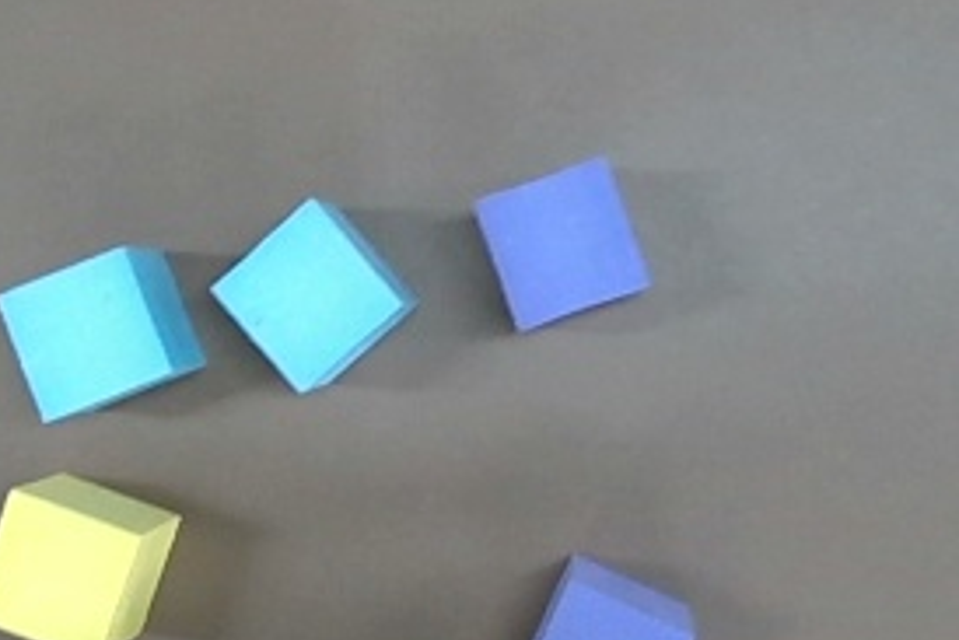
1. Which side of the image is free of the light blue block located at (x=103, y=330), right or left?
right
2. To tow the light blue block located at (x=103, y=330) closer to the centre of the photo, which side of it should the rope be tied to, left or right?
right
